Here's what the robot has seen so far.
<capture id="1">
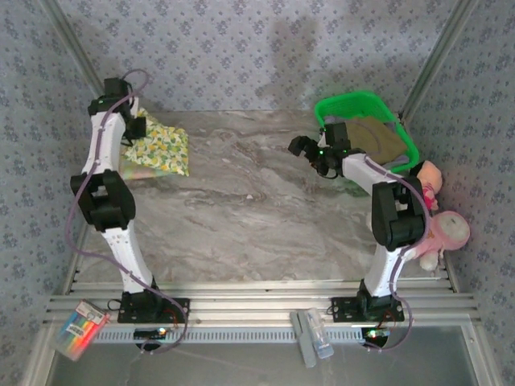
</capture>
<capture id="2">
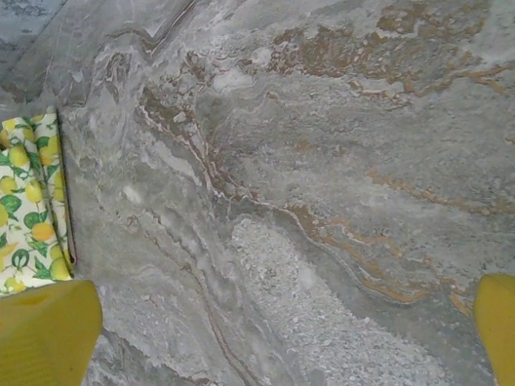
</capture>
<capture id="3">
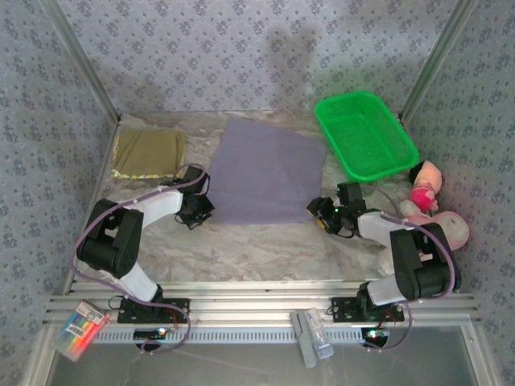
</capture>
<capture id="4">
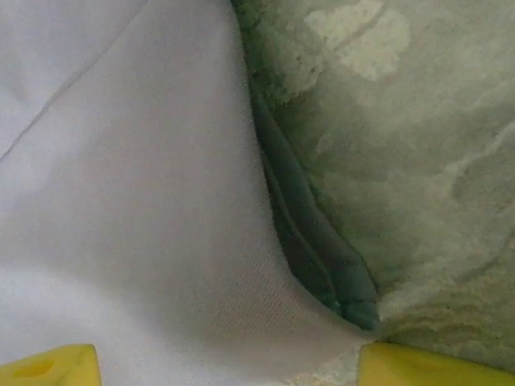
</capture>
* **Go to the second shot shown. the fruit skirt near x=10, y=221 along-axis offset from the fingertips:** 0.275 m
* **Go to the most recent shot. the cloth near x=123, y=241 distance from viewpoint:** 0.133 m
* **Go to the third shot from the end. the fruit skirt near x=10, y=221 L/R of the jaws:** Left
